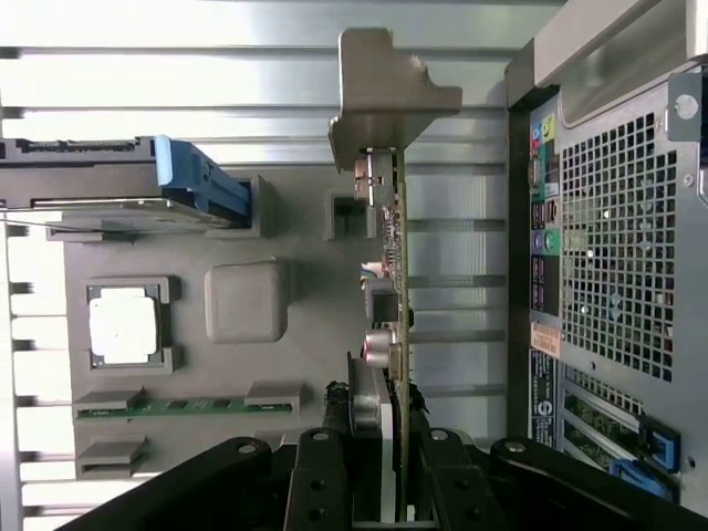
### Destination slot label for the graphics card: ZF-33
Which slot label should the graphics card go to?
The graphics card should go to slot ZF-33.

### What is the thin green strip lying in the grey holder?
A RAM stick

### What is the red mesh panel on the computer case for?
The mesh panel is silver-grey, not red; it looks like ventilation.

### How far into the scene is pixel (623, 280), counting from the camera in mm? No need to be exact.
203

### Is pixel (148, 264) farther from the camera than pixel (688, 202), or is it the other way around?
pixel (148, 264)

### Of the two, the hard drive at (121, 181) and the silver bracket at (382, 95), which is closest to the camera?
silver bracket

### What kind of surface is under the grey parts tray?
A ridged, shiny metal surface

